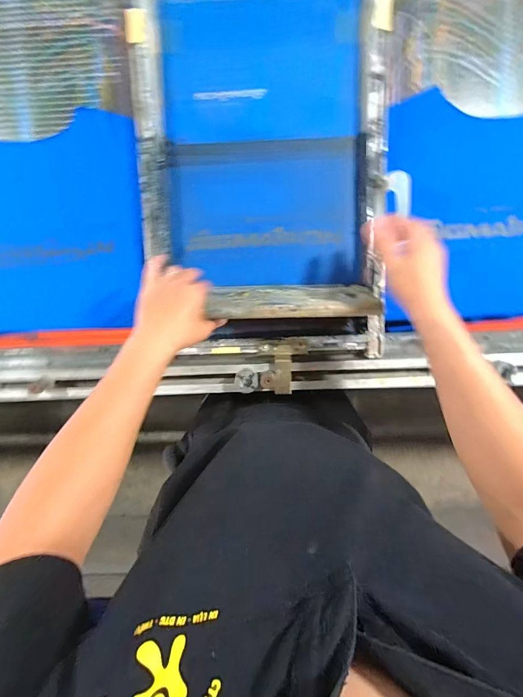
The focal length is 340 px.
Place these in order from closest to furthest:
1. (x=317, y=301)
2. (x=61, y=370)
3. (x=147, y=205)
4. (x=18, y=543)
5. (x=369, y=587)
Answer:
(x=369, y=587)
(x=18, y=543)
(x=317, y=301)
(x=147, y=205)
(x=61, y=370)

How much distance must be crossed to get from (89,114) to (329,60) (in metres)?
0.409

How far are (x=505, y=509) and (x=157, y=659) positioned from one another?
334 millimetres

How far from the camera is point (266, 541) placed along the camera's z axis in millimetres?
263

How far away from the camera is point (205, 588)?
23.0cm

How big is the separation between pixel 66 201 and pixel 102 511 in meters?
0.529

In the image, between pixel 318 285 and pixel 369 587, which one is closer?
pixel 369 587

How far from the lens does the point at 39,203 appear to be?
602mm

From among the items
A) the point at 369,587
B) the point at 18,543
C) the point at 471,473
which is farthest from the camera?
the point at 471,473

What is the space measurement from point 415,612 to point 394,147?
0.611m

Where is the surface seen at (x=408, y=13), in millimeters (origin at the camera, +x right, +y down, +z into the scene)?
(235, -538, 514)

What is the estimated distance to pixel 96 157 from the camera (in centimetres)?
57.6

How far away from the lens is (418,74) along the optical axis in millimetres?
530

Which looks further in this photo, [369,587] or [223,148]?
[223,148]

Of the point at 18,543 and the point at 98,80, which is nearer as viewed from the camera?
the point at 18,543

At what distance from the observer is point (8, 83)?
560mm

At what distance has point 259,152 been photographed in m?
0.547

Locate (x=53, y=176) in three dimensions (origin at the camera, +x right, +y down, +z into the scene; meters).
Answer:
(-0.373, -0.310, 0.595)

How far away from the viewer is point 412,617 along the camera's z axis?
0.658 ft

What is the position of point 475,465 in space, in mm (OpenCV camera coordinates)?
(231, 125, 377)

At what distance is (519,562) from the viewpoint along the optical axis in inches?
12.17

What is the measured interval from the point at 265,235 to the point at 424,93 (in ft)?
1.126

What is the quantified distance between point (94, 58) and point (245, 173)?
320 millimetres
